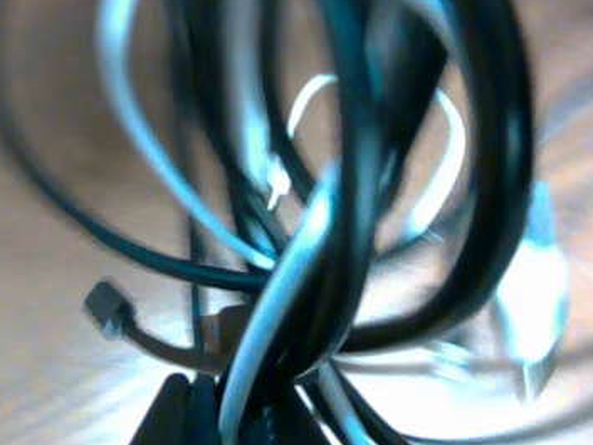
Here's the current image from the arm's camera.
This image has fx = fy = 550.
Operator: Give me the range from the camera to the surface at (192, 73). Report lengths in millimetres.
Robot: Looks like 219mm.
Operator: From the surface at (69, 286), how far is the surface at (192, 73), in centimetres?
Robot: approx 10.0cm
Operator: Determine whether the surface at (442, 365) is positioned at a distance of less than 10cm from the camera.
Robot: No.
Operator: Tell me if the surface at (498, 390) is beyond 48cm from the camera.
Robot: No.
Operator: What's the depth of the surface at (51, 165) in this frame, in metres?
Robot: Estimated at 0.209m.
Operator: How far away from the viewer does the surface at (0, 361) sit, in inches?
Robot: The camera is 8.1in from the surface at (0, 361).
